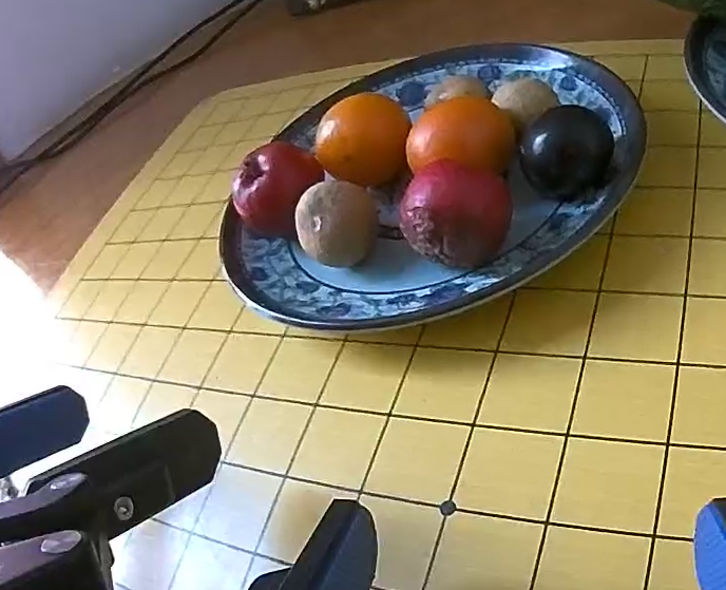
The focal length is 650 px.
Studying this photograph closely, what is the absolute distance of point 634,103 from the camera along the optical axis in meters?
0.19

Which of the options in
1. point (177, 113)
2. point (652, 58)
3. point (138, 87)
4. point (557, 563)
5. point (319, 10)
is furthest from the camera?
point (138, 87)

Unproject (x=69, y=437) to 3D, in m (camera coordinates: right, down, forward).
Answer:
(-0.091, 0.039, 0.178)

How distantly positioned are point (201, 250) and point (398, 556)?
0.16m

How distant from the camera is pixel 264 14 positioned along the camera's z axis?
0.48m

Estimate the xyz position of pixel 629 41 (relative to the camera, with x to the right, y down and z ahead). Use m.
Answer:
(0.109, -0.113, 0.250)

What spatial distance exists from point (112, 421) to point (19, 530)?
11.4 centimetres

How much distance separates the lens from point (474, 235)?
169 millimetres

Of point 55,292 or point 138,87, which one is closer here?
point 55,292

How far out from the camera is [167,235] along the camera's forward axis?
280 mm

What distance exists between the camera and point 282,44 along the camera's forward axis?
1.336ft

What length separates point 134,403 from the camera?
213mm

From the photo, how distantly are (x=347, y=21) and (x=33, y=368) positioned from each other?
27.4cm

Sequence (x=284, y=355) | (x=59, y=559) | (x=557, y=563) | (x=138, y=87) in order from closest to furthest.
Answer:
1. (x=59, y=559)
2. (x=557, y=563)
3. (x=284, y=355)
4. (x=138, y=87)

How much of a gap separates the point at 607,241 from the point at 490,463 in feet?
0.25

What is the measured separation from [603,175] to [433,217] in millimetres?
53

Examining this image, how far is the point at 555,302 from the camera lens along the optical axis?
16.9 cm

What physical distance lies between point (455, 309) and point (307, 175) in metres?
0.08

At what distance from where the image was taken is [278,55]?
0.40m

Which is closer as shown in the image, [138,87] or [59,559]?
[59,559]

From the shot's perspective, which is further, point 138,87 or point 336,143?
point 138,87

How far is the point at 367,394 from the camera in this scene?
0.573ft

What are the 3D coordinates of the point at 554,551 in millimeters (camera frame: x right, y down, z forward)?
(38, 54, 124)
